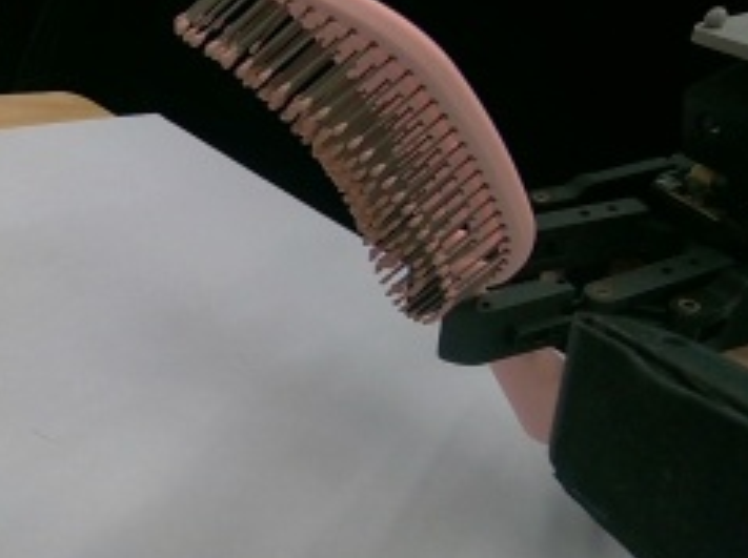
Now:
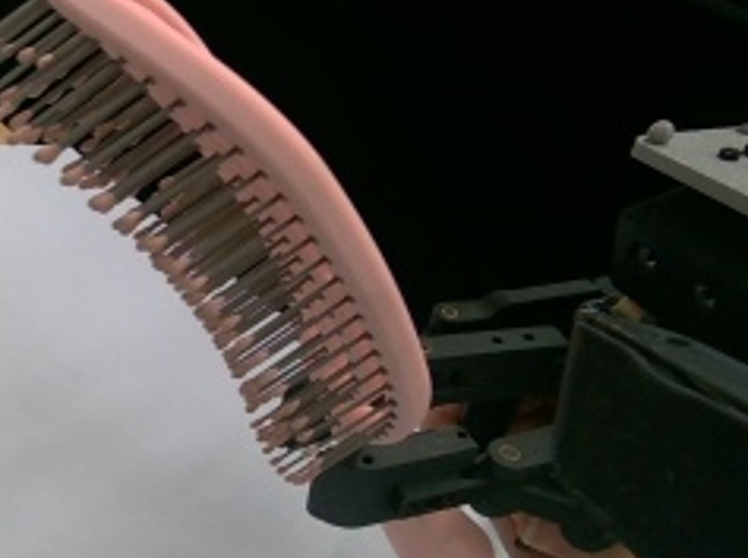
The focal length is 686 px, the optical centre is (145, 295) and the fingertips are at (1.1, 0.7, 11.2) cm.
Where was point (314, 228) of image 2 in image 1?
[446, 107]
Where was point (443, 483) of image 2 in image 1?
[548, 320]
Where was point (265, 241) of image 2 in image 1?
[406, 127]
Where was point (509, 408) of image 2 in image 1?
[599, 267]
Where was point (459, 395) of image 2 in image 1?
[554, 263]
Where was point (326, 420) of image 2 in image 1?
[451, 275]
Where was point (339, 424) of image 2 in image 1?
[460, 278]
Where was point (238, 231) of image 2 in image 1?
[383, 125]
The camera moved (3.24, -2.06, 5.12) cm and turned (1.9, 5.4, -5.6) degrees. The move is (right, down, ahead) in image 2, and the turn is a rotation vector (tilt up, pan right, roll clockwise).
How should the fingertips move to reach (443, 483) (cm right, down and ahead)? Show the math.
Same point in image 1: (548, 320)
Lens distortion: small
Corrected for the turn = (548, 320) rotated by (-1.9, -5.4, 5.6) degrees = (461, 375)
Disparity in y = 375 - 483 = -108 px
Pixels from centre = 375 - 295 = 80 px
Depth = (focal length × move down - pixels from centre × move ahead) / disparity = (686 × (-2.06) - 80 × 5.12) / (-108) = (-1413.16 - 409.6) / (-108) = -1822.76 / (-108) = 16.9 cm
Right of the camera = (x - centre x) × depth / focal length = (443 - 145) × 16.9 / 686 = 7.3 cm
Down from the camera = (y - centre y) × depth / focal length = (483 - 295) × 16.9 / 686 = 4.6 cm
From the fingertips = (right, down, depth) - fingertips = (7.3, 4.6, 16.9) - (1.1, 0.7, 11.2) = (6.2, 3.9, 5.7) cm
Would closing now pinch that exact spot? no
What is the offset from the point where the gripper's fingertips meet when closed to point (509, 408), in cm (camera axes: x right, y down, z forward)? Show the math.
Same point in image 1: (599, 267)
Lens distortion: small
Corrected for the turn = (599, 267) rotated by (-1.9, -5.4, 5.6) degrees = (511, 330)
Disparity in y = 330 - 408 = -78 px
Pixels from centre = 330 - 295 = 35 px
Depth = (focal length × move down - pixels from centre × move ahead) / disparity = (686 × (-2.06) - 35 × 5.12) / (-78) = (-1413.16 - 179.2) / (-78) = -1592.36 / (-78) = 20.4 cm
Right of the camera = (x - centre x) × depth / focal length = (509 - 145) × 20.4 / 686 = 10.8 cm
Down from the camera = (y - centre y) × depth / focal length = (408 - 295) × 20.4 / 686 = 3.4 cm
From the fingertips = (right, down, depth) - fingertips = (10.8, 3.4, 20.4) - (1.1, 0.7, 11.2) = (9.7, 2.7, 9.2) cm
Would closing now pinch that exact spot? no
